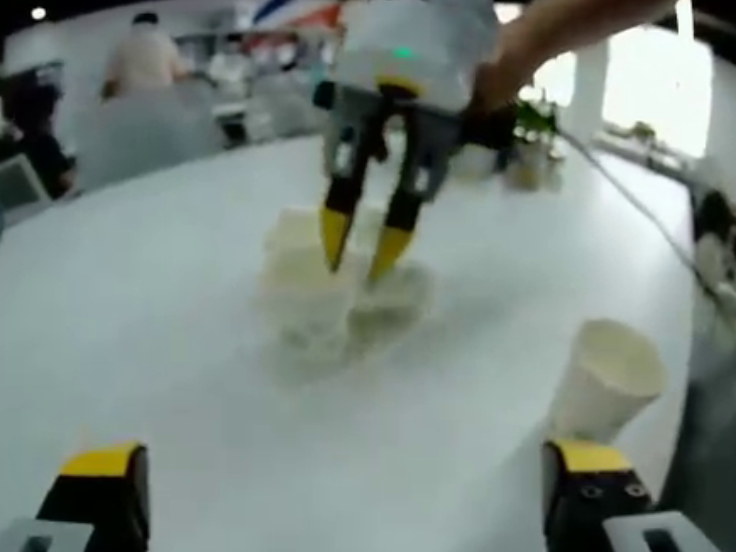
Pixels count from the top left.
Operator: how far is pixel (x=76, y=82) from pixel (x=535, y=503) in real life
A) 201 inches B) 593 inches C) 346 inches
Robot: A
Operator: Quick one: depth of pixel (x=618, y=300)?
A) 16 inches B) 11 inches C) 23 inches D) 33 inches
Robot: A
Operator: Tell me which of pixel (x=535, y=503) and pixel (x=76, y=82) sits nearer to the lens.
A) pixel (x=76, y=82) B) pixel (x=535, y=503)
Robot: B
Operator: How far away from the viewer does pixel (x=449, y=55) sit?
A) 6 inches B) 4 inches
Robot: A
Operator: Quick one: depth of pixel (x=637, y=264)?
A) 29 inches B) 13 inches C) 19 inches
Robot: C
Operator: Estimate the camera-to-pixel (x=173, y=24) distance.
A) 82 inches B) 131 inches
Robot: B
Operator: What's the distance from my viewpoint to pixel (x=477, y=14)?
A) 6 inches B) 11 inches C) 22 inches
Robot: A
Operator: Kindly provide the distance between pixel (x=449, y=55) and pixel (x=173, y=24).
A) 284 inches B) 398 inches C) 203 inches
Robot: C
